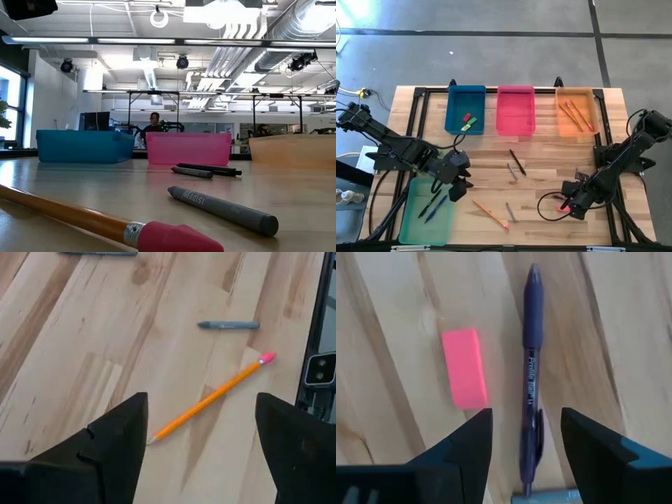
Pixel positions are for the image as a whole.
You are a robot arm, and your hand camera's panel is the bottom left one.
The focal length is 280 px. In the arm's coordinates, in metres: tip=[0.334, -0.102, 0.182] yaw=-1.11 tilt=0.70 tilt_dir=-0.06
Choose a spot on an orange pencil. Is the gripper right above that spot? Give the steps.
Orange pencil: at (211, 398)
Going straight down, the gripper lands at: (117, 420)
Error right in the picture: about 0.104 m
Error up in the picture: about 0.024 m
Picture right, in the arm's axes = (cos(yaw), sin(yaw)) = (cos(-1.11), sin(-1.11)) = (0.445, -0.896)
Picture up, in the arm's axes = (-sin(yaw), cos(yaw)) = (0.896, 0.445)
Move = error right * picture right + error up * picture up = 0.104 * (0.445, -0.896) + 0.024 * (0.896, 0.445) = (0.068, -0.083) m
Target = tip + move = (0.334, -0.102) + (0.068, -0.083) = (0.402, -0.185) m
Distance to move = sqrt(0.068^2 + (-0.083)^2) = 0.107 m
Lined up (within 0.02 m)? 0.107 >= 0.02, so no
